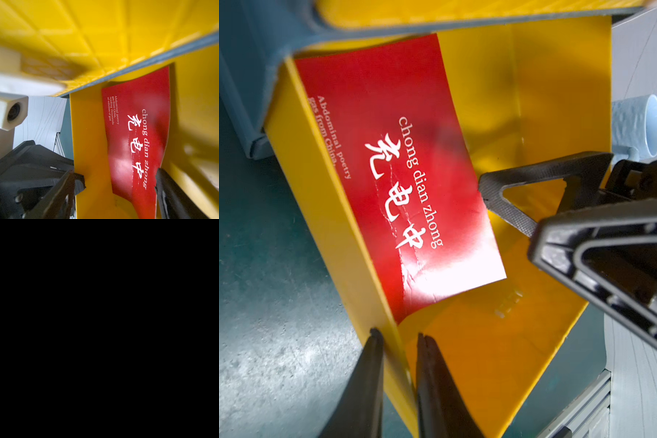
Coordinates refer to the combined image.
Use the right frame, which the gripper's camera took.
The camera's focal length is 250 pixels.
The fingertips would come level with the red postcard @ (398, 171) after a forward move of 5cm.
